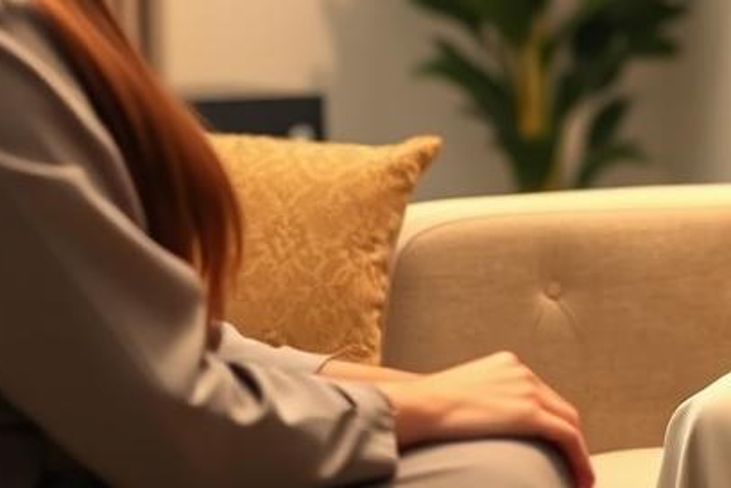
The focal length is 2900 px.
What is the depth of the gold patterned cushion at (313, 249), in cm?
361.5
